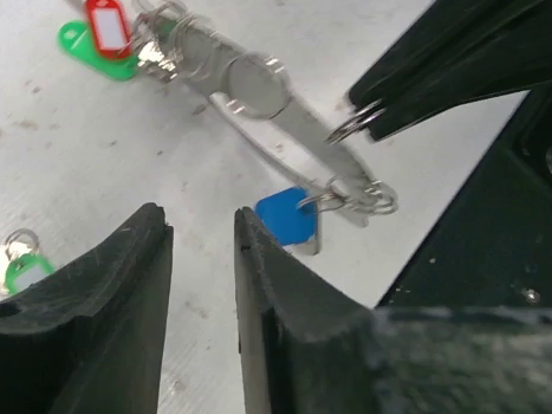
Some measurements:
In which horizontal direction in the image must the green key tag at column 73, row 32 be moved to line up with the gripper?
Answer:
right
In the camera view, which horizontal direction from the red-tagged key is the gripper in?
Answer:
right
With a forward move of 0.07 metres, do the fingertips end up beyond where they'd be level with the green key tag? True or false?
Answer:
false
